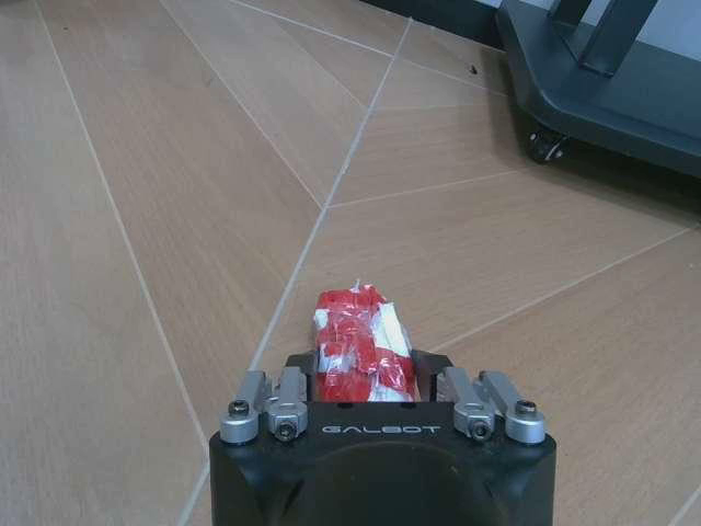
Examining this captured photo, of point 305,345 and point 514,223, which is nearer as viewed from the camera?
point 305,345

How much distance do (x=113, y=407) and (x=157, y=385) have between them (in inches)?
0.81

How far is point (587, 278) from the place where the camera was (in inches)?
13.90

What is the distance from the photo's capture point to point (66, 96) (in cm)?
35.5

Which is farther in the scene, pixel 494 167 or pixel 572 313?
pixel 494 167

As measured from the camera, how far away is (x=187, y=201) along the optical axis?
0.303m

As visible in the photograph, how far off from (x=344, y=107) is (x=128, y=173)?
245 millimetres

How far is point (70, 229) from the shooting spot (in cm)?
26.0

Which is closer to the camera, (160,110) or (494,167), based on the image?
(160,110)

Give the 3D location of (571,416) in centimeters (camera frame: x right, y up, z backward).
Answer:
(13.5, -9.0, -25.3)

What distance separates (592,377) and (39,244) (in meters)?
0.352

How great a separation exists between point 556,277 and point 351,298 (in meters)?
0.201

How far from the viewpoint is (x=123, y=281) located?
0.244 m

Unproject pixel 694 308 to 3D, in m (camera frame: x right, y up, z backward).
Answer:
(0.298, -0.035, -0.361)

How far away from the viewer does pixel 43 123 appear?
323 millimetres

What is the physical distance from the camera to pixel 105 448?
0.603 ft

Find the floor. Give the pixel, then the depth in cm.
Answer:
(165, 218), 28.5 cm

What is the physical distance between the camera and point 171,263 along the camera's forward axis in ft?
0.854
